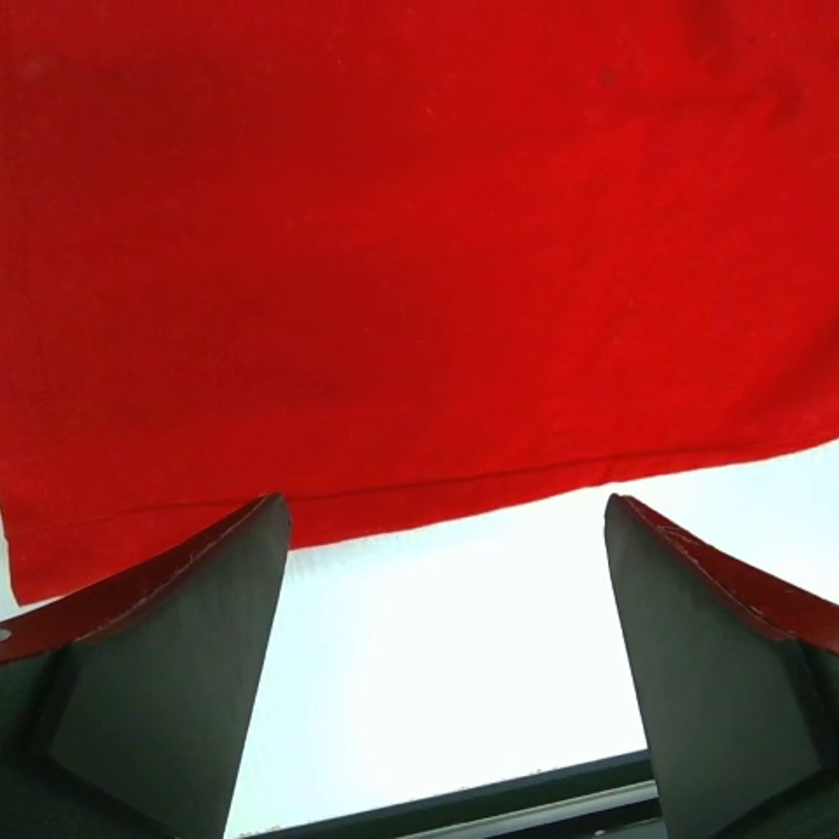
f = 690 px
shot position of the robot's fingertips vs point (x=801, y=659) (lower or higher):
higher
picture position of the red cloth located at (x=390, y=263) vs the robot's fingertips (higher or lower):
higher
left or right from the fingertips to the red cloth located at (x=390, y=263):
left
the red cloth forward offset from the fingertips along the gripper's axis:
8.9 cm
